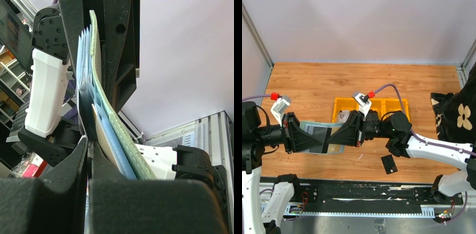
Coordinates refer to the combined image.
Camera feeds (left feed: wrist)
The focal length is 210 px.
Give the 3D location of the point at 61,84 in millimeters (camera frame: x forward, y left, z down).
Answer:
(339, 92, -53)

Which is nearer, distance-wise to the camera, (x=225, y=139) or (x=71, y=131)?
(x=71, y=131)

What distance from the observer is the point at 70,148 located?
41.3 cm

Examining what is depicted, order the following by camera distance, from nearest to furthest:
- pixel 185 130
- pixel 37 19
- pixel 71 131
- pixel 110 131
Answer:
pixel 110 131 < pixel 37 19 < pixel 71 131 < pixel 185 130

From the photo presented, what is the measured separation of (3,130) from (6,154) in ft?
2.00

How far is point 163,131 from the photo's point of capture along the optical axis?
77.6 centimetres

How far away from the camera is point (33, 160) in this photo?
3440 millimetres

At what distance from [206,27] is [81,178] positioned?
565 millimetres

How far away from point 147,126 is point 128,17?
644 mm

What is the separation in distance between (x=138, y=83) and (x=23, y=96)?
403.6cm

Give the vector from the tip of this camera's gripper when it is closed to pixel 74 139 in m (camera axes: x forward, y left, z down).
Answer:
(0.286, 0.071, 0.029)

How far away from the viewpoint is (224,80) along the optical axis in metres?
0.60

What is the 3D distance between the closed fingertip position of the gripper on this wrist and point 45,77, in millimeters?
215

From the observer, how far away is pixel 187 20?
1.750 feet

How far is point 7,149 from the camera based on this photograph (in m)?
4.02

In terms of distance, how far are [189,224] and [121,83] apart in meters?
0.18

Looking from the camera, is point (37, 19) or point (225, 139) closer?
point (37, 19)

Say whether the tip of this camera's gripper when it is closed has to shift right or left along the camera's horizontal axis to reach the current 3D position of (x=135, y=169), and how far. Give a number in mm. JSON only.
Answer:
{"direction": "right", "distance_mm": 27}

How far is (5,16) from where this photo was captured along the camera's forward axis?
0.53 metres

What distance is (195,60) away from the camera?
0.59 meters

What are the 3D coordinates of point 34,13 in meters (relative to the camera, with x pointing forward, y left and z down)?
(0.621, 0.255, -0.318)

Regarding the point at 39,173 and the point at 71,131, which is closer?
the point at 71,131

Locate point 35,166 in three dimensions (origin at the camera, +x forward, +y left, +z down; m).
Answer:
(3.413, 1.365, 0.824)

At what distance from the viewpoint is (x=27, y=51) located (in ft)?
1.97

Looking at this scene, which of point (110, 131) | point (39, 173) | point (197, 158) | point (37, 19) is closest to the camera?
point (110, 131)

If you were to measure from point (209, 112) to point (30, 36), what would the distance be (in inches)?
22.14

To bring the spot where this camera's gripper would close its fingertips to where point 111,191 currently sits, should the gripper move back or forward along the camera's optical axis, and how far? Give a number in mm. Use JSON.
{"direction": "back", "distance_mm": 115}
